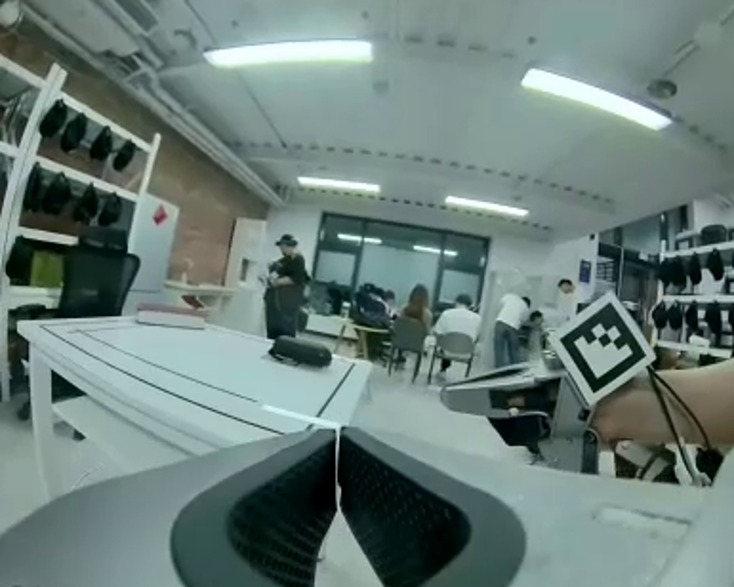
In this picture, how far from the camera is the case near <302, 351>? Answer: Approximately 0.724 m.
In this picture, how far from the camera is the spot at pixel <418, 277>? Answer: Approximately 5.007 m.
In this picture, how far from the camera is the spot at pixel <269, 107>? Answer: Approximately 2.825 m.
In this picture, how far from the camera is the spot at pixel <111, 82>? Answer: Approximately 1.659 m.
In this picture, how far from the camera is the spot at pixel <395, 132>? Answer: Approximately 3.098 m.
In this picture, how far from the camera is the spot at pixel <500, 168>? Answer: Approximately 3.500 m.
